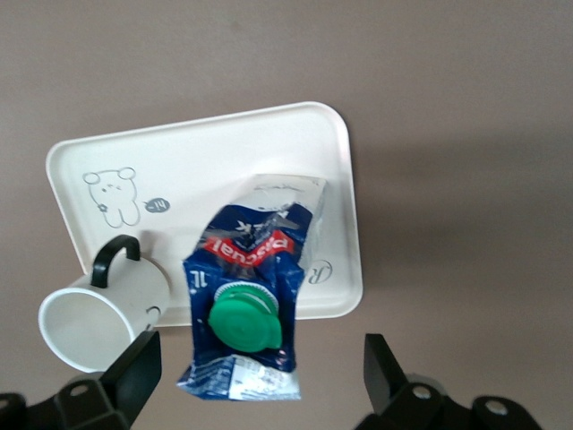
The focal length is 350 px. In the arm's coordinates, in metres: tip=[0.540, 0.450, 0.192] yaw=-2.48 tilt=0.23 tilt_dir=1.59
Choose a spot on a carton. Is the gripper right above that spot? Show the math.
Carton: at (242, 296)
Going straight down, the gripper lands at: (265, 342)
Error right in the picture ≈ -0.010 m
Error up in the picture ≈ 0.026 m
Picture right, in the arm's axes = (cos(yaw), sin(yaw)) = (cos(-2.48), sin(-2.48)) = (-0.789, -0.614)
Picture up, in the arm's axes = (-sin(yaw), cos(yaw)) = (0.614, -0.789)
Move = error right * picture right + error up * picture up = -0.010 * (-0.789, -0.614) + 0.026 * (0.614, -0.789) = (0.024, -0.014) m
New position = tip + move = (0.540, 0.450) + (0.024, -0.014) = (0.564, 0.436) m
Distance to move = sqrt(0.024^2 + (-0.014)^2) = 0.028 m
Lined up (within 0.02 m)? 0.028 >= 0.02, so no
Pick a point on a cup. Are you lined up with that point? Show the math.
Cup: at (103, 313)
Going straight down, the gripper lands at: (265, 342)
Error right in the picture ≈ -0.208 m
Error up in the picture ≈ -0.100 m, after correcting for the viewing angle (in raw pixels, the point is above the landing spot)
Picture right, in the arm's axes = (cos(yaw), sin(yaw)) = (cos(-2.48), sin(-2.48)) = (-0.789, -0.614)
Picture up, in the arm's axes = (-sin(yaw), cos(yaw)) = (0.614, -0.789)
Move = error right * picture right + error up * picture up = -0.208 * (-0.789, -0.614) + (-0.100) * (0.614, -0.789) = (0.103, 0.207) m
New position = tip + move = (0.540, 0.450) + (0.103, 0.207) = (0.643, 0.657) m
Distance to move = sqrt(0.103^2 + 0.207^2) = 0.231 m
Lined up (within 0.02 m)? 0.231 >= 0.02, so no
